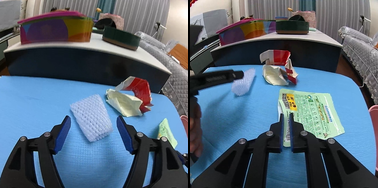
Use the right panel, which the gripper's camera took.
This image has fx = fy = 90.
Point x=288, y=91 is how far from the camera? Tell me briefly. The depth is 0.197 m.
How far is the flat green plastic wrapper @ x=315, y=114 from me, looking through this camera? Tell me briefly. I'd say 0.160 m.
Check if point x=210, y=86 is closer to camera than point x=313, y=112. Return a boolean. True
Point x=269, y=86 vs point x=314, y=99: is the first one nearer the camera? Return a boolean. False
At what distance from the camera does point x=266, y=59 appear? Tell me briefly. Maybe 0.225 m.
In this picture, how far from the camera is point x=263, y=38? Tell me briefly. Looks like 0.252 m.
